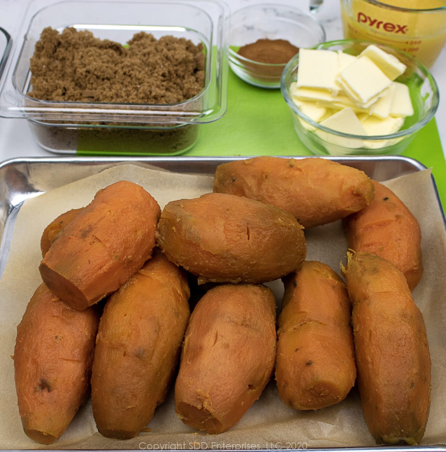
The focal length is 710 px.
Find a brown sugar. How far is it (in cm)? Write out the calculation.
Location: (116, 69)
Edges: (31, 66), (204, 70)
Apparent size = √((204 − 31)² + (70 − 66)²) = 173 px
Real size ≈ 14.3 cm
Distance = focal length × real size / apparent size = 710 × 14.3 / 173 = 58.7 cm
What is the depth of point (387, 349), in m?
0.411
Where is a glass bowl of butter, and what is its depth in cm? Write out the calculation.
Location: (358, 97)
Edges: (282, 92), (438, 104)
Apparent size = √((438 − 282)² + (104 − 92)²) = 156 px
Real size ≈ 12.8 cm
Distance = focal length × real size / apparent size = 710 × 12.8 / 156 = 58.3 cm
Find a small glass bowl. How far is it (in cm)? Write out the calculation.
Location: (360, 142)
Edges: (293, 120), (438, 96)
Apparent size = √((438 − 293)² + (120 − 96)²) = 147 px
Real size ≈ 12.1 cm
Distance = focal length × real size / apparent size = 710 × 12.1 / 147 = 58.4 cm
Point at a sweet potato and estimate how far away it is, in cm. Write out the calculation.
Location: (388, 350)
Edges: (372, 254), (404, 441)
Apparent size = √((404 − 372)² + (441 − 254)²) = 190 px
Real size ≈ 11.1 cm
Distance = focal length × real size / apparent size = 710 × 11.1 / 190 = 41.5 cm
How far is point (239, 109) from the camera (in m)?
0.629
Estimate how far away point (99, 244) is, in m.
0.423
